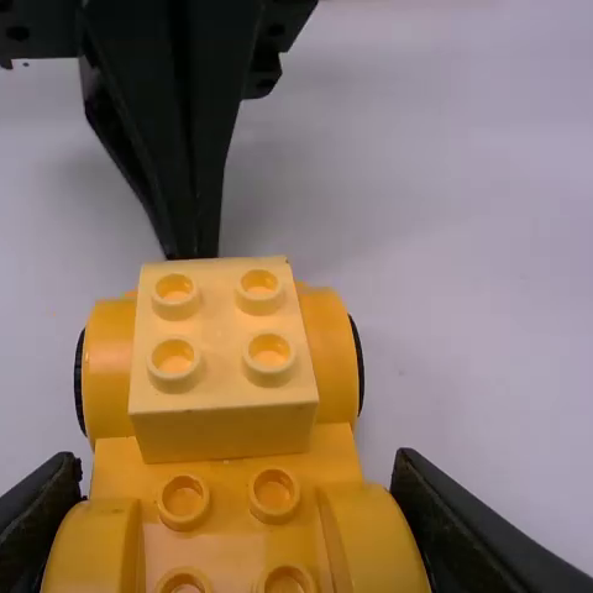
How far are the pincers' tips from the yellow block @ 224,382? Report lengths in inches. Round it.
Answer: 1
